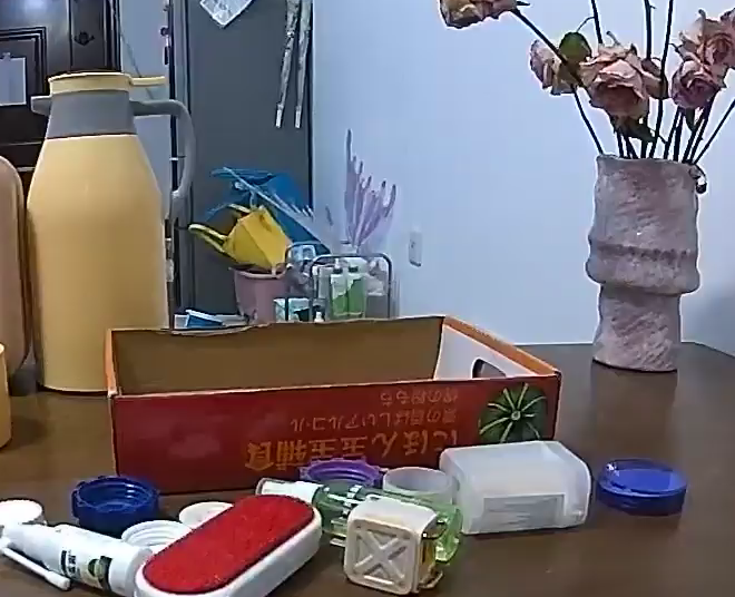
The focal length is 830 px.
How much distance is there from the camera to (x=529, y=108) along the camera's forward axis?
1.67 metres

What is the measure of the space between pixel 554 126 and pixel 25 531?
1.36 meters

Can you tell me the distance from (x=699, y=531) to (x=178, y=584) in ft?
1.15

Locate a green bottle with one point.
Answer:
(339, 502)

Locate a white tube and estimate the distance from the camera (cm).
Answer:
[67, 549], 40.6 cm

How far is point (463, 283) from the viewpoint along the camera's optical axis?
6.627 ft

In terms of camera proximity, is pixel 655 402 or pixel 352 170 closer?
pixel 655 402

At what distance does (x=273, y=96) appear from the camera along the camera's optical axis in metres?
3.38

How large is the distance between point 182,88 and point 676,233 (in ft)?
8.90

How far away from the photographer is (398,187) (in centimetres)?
247.3

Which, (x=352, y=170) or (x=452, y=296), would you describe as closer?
(x=452, y=296)

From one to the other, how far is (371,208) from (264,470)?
219.3cm

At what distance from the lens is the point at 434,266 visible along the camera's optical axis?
2197 mm

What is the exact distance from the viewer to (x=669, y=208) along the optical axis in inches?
35.30

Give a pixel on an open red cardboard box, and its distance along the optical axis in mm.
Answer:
[334, 427], 564 mm

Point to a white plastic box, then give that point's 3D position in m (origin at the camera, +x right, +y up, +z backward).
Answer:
(518, 488), at (0.095, -0.114, -0.501)

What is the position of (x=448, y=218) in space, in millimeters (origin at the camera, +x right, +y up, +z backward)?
(206, 202, -2101)

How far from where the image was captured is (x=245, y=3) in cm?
327.9

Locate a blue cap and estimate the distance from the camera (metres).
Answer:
[114, 501], 0.498 metres

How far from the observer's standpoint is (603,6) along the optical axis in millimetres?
1359

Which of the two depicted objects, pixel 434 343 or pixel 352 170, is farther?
pixel 352 170

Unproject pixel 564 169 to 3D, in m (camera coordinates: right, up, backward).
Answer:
(0.379, 0.249, -1.554)
